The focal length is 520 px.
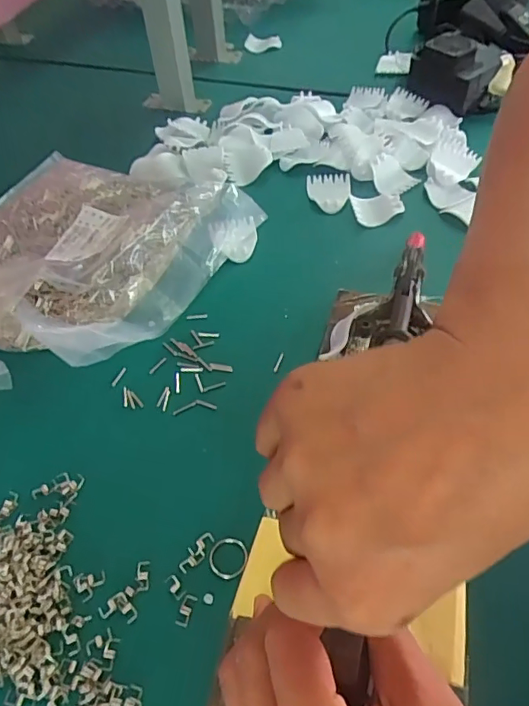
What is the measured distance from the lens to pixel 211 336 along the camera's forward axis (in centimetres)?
38.1

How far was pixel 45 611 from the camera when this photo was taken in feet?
0.872

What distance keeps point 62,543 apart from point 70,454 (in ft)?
0.182

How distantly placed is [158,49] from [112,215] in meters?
0.227

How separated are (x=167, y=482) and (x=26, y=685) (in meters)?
0.117

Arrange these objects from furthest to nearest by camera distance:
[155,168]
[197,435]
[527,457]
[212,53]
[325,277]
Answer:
[212,53]
[155,168]
[325,277]
[197,435]
[527,457]

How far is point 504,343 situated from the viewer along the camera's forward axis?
0.147 m

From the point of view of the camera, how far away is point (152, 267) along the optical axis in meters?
0.421

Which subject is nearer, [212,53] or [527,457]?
[527,457]

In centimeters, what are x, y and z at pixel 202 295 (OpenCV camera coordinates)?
(-4.8, -4.4, 40.2)

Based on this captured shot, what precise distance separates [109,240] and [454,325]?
13.29 inches

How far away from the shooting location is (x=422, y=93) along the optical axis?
0.553 meters

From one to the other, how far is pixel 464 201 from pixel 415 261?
170 millimetres

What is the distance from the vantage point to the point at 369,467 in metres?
0.143

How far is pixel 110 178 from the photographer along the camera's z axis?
0.490m

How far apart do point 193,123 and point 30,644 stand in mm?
485

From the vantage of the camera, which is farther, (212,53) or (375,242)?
(212,53)

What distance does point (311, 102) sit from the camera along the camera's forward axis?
54.1cm

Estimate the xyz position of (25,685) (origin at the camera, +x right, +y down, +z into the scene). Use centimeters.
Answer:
(-11.3, 15.7, 24.7)

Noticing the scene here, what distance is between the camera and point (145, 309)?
0.397 metres

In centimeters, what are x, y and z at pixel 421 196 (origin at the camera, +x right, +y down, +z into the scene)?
(14.1, -14.0, 46.7)

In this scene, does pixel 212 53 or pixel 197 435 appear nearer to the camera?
pixel 197 435

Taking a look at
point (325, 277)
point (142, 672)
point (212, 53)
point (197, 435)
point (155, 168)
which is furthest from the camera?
point (212, 53)
